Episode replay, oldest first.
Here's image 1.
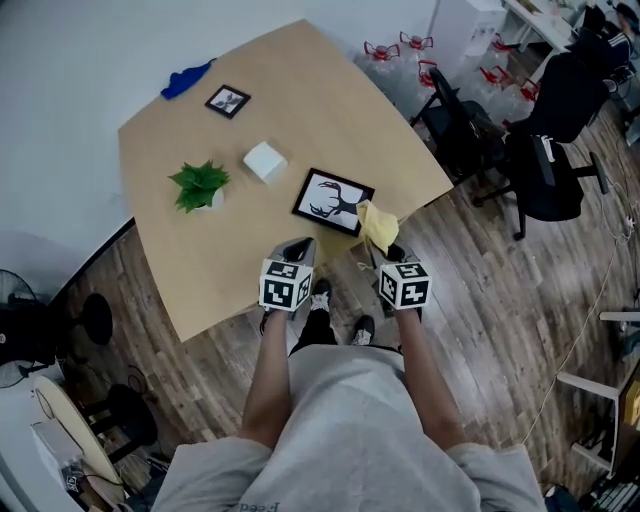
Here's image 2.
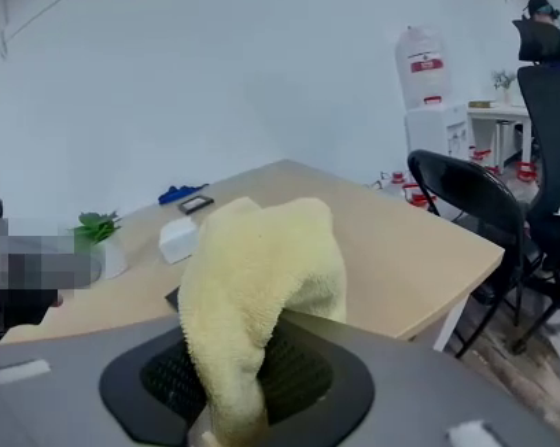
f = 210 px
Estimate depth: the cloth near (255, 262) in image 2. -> 8.3 cm.
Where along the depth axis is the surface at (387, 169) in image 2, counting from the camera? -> 124.7 cm.
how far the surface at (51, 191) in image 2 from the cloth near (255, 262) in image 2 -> 145.6 cm.
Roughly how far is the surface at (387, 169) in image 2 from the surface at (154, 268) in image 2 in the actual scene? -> 135.2 cm.
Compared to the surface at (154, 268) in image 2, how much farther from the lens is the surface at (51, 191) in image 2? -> 34.4 cm.
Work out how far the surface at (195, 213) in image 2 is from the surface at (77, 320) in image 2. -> 46.7 cm.
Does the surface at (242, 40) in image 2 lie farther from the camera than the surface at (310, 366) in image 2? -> Yep.
